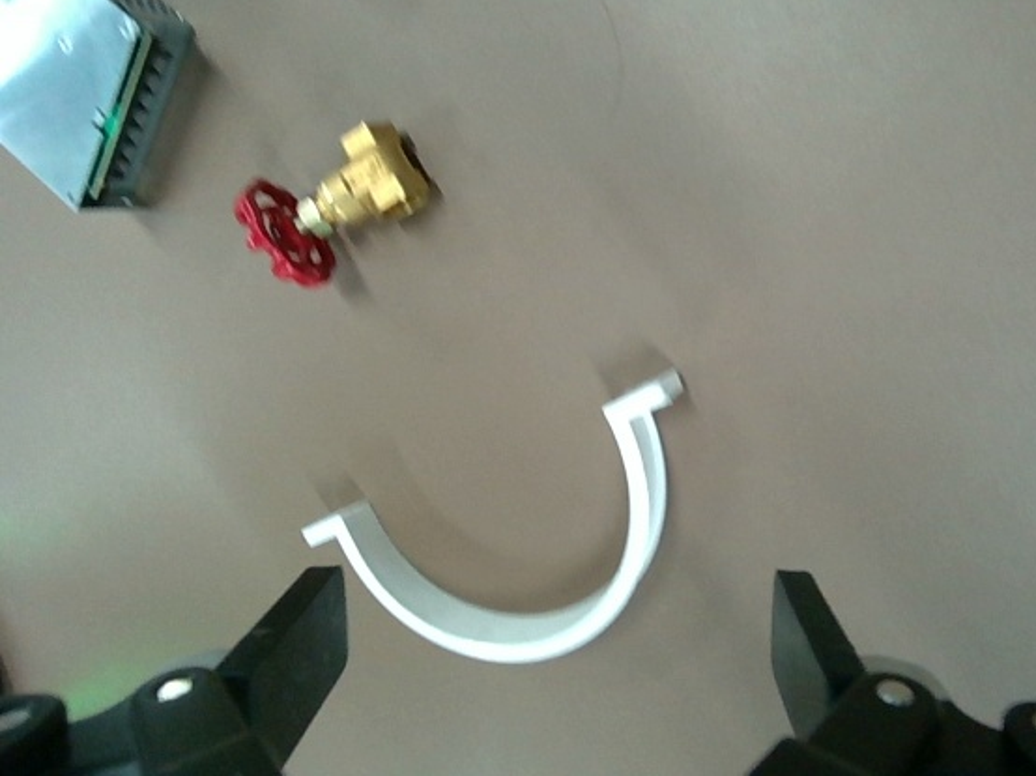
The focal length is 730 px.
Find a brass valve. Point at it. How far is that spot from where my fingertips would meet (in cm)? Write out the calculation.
Where the fingertips would meet: at (559, 609), depth: about 16.4 cm
Brass valve: at (380, 182), depth: about 29.7 cm
Ahead = object depth - fingertip depth = 29.7 - 16.4 = 13.3 cm
Right of the fingertips: about -8.2 cm
Down from the fingertips: about -12.5 cm
Distance = sqrt(ahead^2 + right^2 + down^2) = sqrt(13.3^2 + (-8.2)^2 + (-12.5)^2) = 20.0 cm
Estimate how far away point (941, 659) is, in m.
0.28
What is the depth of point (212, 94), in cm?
34.7
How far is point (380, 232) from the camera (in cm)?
32.9
